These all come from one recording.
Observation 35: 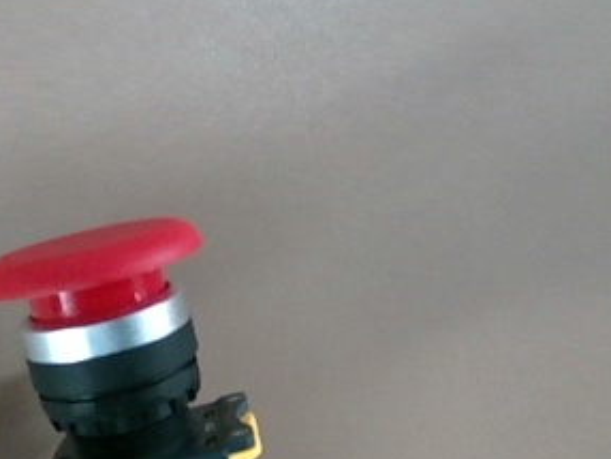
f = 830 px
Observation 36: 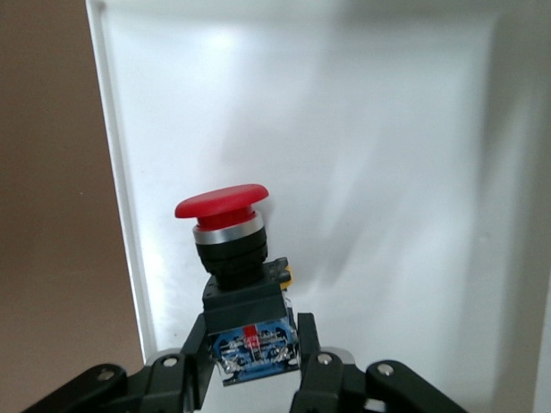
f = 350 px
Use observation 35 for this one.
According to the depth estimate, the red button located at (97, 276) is 0.137 meters from the camera.
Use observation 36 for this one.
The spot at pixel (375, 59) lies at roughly 0.177 meters from the camera.
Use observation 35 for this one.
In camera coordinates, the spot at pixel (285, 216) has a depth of 0.264 meters.
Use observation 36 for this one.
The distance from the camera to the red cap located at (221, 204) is 0.135 meters.
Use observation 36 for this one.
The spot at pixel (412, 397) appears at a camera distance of 0.095 meters.
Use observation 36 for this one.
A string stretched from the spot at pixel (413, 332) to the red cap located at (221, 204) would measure 0.156 meters.
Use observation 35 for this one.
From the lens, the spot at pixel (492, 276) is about 0.276 meters away.
